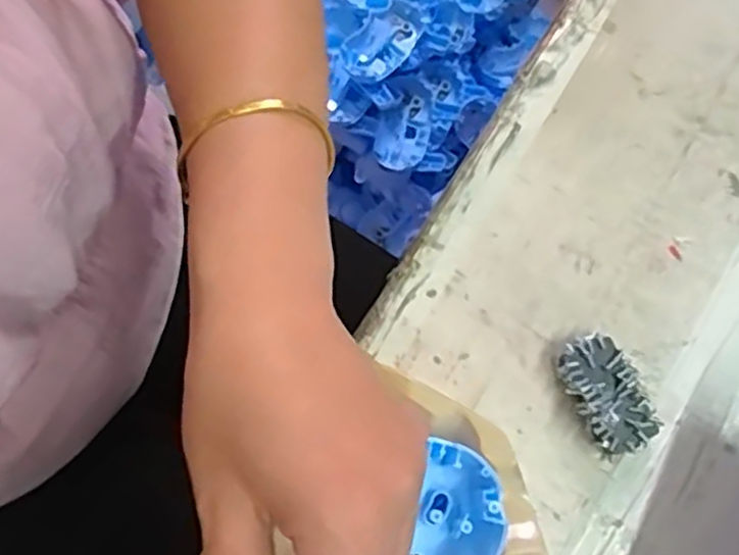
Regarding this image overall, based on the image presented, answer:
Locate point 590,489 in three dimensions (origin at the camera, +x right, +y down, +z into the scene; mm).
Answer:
(103, 98, 335)

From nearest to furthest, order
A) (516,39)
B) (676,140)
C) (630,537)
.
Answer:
(630,537) < (676,140) < (516,39)

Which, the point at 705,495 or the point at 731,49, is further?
the point at 731,49

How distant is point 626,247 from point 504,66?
714mm

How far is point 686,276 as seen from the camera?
1.187 feet

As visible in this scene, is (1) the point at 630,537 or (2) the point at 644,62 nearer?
(1) the point at 630,537

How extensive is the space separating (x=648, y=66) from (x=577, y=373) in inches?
6.89

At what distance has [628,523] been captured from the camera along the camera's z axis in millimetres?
331

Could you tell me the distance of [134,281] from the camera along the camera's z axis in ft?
1.29

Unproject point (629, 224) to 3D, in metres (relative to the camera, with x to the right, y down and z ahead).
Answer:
(0.132, -0.027, 0.366)

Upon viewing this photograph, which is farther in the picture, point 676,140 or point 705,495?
point 676,140

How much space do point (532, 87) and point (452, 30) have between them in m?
0.60

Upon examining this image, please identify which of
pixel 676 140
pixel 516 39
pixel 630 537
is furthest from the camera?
pixel 516 39

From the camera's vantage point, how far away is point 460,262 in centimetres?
36.0

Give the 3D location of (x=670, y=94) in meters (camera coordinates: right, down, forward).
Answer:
(0.160, -0.097, 0.383)

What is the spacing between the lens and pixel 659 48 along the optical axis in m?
0.39

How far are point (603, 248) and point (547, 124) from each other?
0.07 m

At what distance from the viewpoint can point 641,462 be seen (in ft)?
1.10

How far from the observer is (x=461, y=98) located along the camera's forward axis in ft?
3.04

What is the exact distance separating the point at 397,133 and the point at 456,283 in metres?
0.57

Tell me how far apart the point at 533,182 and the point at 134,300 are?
223mm

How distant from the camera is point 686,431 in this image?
0.34m

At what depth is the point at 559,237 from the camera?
0.36 meters
